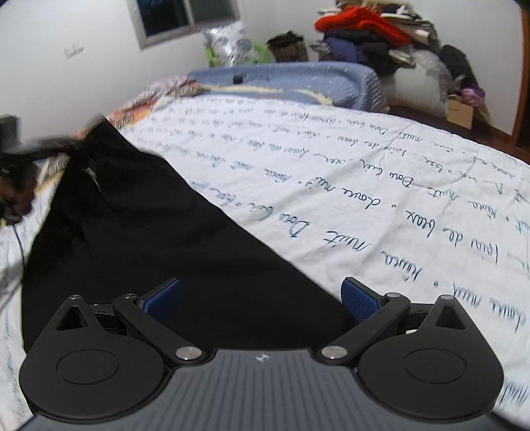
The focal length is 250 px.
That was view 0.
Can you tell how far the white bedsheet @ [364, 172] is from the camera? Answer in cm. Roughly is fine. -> 28 cm
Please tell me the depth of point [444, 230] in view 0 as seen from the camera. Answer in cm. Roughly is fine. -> 20 cm
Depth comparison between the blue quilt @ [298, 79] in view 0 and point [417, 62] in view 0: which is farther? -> Point [417, 62] in view 0
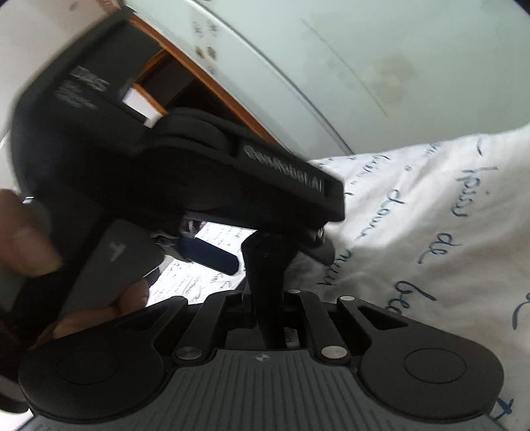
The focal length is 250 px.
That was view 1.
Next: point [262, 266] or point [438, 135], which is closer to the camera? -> Point [262, 266]
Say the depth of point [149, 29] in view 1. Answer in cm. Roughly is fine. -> 107 cm
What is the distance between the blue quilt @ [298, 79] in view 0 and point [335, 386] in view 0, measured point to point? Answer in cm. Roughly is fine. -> 105 cm
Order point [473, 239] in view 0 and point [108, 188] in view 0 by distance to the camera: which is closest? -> Point [473, 239] in view 0
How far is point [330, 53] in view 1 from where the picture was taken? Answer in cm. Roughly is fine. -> 36 cm
